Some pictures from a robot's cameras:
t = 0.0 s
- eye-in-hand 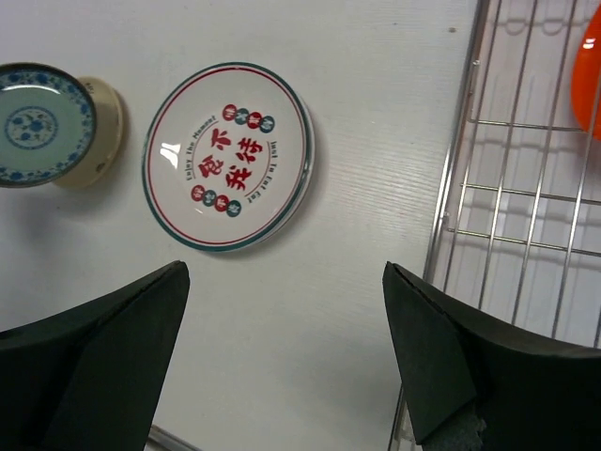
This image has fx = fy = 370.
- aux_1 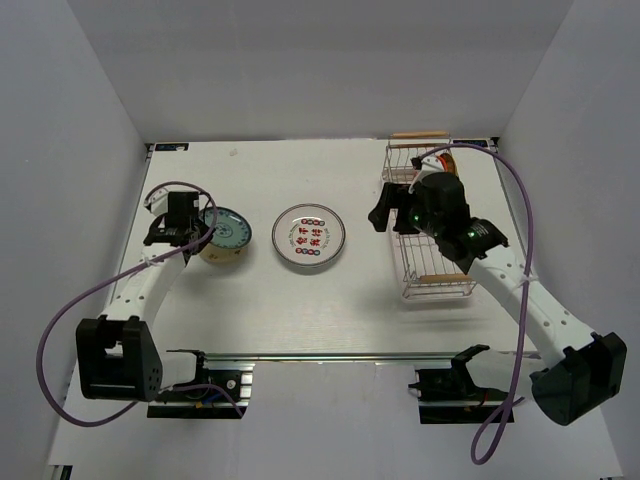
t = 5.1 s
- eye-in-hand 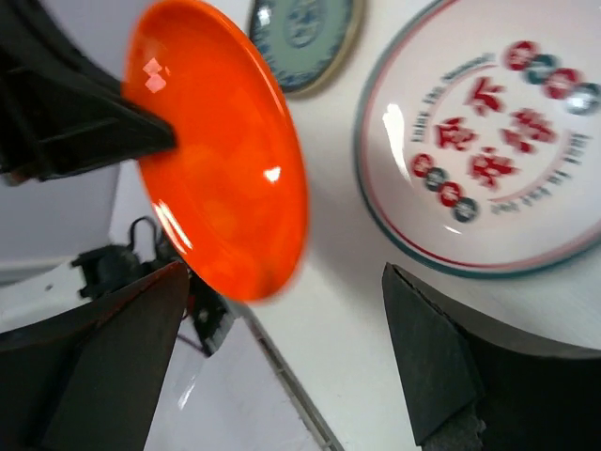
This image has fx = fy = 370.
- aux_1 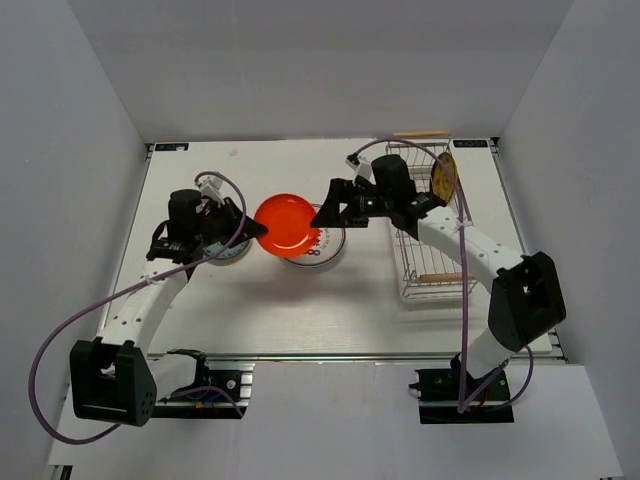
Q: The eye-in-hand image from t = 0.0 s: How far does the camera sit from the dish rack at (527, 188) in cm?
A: 30.2 centimeters
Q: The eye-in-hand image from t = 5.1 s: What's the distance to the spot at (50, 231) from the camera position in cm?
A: 71.9 centimeters
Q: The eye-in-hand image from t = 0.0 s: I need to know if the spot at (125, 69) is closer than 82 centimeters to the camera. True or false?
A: True
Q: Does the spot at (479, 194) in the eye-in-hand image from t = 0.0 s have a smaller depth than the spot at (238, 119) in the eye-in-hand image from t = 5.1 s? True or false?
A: False
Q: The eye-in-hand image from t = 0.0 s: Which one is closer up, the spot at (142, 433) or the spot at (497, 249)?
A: The spot at (142, 433)
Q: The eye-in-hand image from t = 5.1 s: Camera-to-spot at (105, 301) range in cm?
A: 10.0 centimeters
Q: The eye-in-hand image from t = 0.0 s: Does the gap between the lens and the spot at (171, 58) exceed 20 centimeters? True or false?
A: True
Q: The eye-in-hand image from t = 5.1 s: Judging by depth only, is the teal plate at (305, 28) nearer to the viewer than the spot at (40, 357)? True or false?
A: False
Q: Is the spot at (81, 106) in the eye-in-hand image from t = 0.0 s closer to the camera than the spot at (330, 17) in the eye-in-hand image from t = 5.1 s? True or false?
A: False
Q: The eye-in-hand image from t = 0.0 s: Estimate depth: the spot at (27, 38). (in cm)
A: 55.5 centimeters
